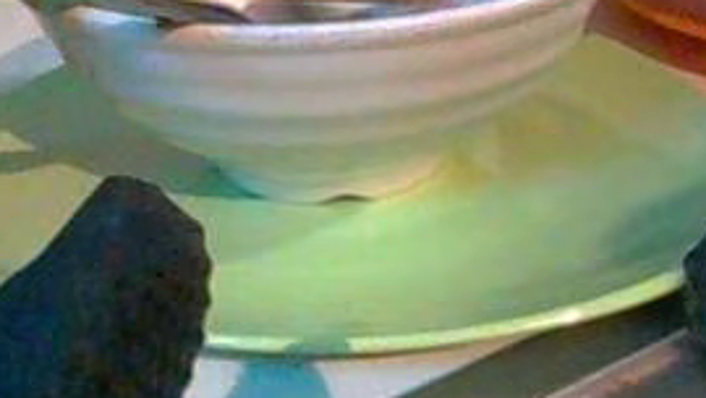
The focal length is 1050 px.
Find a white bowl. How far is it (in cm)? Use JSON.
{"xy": [315, 111], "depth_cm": 22.8}
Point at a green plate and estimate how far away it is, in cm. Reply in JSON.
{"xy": [563, 216], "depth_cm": 26.9}
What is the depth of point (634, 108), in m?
0.323
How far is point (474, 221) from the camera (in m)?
0.272
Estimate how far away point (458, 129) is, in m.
0.251
